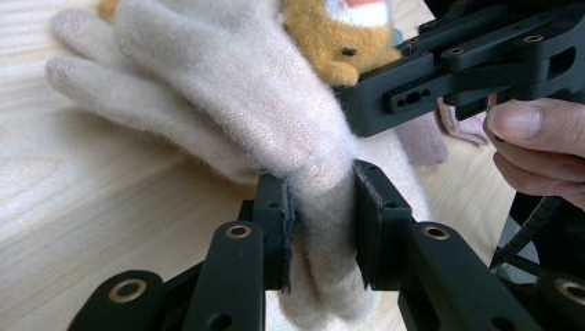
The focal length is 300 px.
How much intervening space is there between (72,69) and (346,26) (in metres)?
0.096

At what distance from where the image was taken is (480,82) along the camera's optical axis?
0.107 meters

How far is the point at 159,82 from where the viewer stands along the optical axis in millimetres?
101

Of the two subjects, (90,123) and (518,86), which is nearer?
(518,86)

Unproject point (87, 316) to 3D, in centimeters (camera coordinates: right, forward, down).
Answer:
(-3.4, 4.9, 2.5)

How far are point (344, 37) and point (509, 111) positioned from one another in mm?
84

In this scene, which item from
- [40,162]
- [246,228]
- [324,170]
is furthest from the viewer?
[40,162]

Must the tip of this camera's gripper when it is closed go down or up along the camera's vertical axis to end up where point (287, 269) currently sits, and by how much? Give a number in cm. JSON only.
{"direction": "down", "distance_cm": 2.1}

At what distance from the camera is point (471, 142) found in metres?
0.332

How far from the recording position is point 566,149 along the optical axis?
0.452ft

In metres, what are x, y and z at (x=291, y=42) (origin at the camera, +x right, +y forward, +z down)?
(0.000, 0.101, -0.042)

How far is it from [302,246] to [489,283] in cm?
5.3

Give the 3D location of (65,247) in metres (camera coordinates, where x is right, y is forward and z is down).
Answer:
(-0.092, 0.120, 0.033)

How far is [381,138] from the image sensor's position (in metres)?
0.128

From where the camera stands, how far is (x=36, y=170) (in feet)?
0.405

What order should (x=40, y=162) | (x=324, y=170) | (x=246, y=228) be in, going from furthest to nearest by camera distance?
(x=40, y=162)
(x=324, y=170)
(x=246, y=228)

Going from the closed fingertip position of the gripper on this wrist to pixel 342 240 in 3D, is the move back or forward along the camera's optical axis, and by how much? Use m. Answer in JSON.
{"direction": "back", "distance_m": 0.021}

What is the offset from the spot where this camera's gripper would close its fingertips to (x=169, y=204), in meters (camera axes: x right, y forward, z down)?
(-0.070, 0.032, 0.012)

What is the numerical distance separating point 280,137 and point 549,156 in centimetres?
15.6

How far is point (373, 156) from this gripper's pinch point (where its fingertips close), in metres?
0.028

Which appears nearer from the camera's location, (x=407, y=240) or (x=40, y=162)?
(x=407, y=240)

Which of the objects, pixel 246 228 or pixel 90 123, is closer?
pixel 246 228

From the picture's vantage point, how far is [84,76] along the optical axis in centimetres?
9.5

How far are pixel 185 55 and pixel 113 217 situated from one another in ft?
0.276

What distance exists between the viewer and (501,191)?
13.00 inches

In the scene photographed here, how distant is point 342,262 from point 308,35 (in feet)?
0.275

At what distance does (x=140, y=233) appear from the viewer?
135mm
